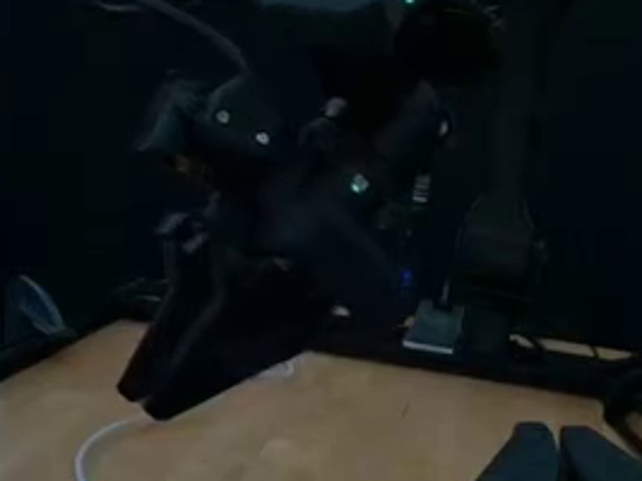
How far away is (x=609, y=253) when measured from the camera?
1.091 m

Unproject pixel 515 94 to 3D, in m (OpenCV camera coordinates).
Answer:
(0.159, -0.118, 0.630)

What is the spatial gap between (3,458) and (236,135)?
0.314m

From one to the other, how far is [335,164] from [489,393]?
1.319 feet

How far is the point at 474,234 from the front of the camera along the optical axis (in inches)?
26.42

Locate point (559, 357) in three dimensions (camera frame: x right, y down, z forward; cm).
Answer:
(23.5, 11.5, 74.1)

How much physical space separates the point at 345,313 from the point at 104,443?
29.0cm

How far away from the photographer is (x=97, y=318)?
2.538 ft

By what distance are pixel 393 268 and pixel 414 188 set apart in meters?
0.077

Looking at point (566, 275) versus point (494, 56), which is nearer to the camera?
point (494, 56)

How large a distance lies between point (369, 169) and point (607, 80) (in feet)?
2.726

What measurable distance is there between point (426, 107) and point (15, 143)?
3.788ft

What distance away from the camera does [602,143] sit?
3.556 ft

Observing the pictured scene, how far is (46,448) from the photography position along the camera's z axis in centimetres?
54.7

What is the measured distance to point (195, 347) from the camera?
33.8cm

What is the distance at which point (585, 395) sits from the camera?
0.694m

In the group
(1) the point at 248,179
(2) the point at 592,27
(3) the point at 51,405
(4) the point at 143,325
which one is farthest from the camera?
(2) the point at 592,27

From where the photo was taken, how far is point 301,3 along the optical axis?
12.89 inches

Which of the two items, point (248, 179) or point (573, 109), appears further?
point (573, 109)

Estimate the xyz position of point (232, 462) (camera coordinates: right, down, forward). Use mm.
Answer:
(-59, 152, 541)

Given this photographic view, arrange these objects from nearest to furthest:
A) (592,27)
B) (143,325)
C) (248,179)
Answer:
1. (248,179)
2. (143,325)
3. (592,27)

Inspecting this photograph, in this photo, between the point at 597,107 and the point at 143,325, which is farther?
the point at 597,107

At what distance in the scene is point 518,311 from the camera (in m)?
0.706
